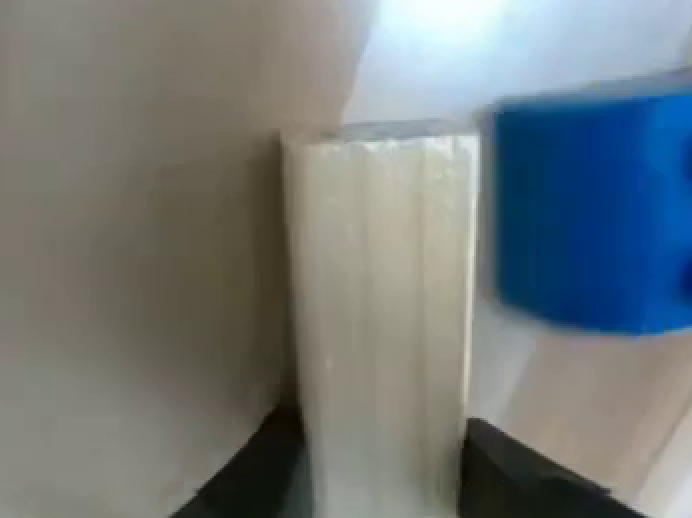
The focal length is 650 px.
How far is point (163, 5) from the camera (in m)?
0.084
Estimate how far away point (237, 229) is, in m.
0.098
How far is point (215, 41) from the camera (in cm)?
8.7
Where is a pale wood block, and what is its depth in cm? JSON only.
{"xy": [381, 179], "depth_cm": 8.2}
